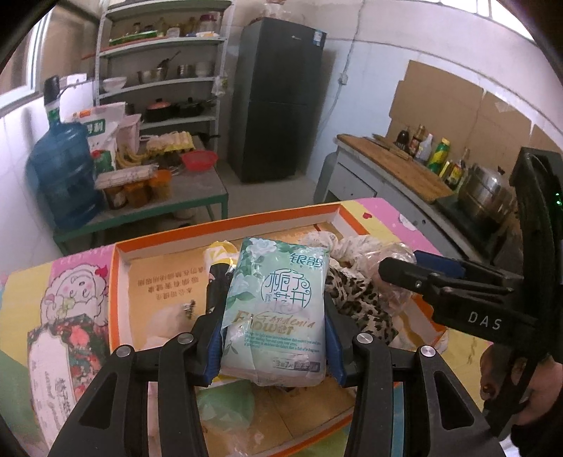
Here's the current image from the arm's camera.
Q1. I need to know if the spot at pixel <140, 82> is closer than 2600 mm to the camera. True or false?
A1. true

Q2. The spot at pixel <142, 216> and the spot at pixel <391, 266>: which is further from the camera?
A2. the spot at pixel <142, 216>

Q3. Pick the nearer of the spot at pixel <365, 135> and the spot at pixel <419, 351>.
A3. the spot at pixel <419, 351>

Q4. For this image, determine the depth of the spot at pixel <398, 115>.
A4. about 1101 mm

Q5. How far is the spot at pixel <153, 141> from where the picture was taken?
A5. about 1017 mm

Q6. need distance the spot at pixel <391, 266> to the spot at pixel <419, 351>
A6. about 90 mm

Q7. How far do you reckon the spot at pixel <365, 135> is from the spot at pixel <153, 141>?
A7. about 1463 mm

